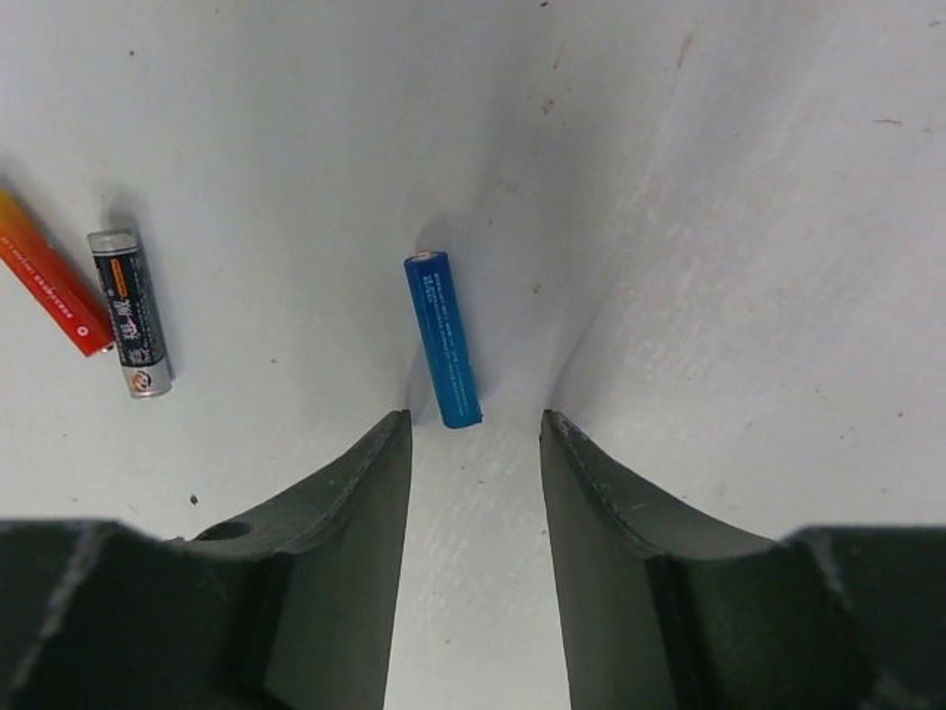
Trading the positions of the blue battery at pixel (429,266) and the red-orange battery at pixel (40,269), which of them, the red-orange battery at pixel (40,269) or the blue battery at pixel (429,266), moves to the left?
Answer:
the blue battery
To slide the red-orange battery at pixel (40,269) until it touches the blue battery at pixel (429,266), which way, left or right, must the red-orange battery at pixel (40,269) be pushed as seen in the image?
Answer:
right
